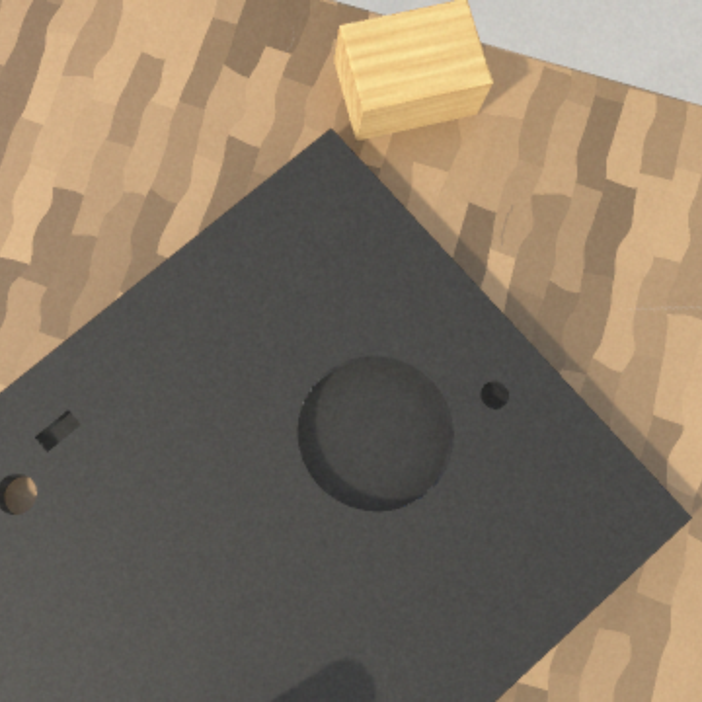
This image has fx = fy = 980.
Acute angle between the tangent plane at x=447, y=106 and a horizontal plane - 90°
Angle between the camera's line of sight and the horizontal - 77°
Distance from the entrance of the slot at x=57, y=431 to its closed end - 5 mm
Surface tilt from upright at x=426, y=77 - 90°
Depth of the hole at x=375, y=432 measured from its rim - 8 mm
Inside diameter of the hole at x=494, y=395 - 8 mm
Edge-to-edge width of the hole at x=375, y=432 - 43 mm
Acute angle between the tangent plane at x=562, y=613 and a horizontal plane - 0°
